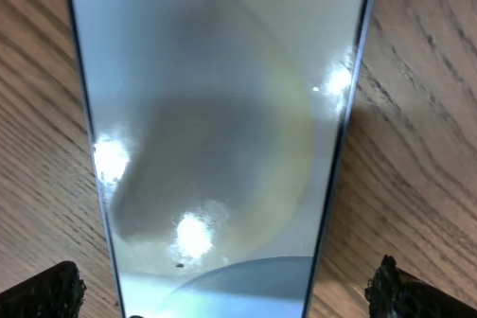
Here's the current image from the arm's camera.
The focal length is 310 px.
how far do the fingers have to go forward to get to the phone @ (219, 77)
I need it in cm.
1.4 centimeters

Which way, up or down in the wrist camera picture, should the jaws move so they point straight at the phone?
up

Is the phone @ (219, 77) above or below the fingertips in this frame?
above

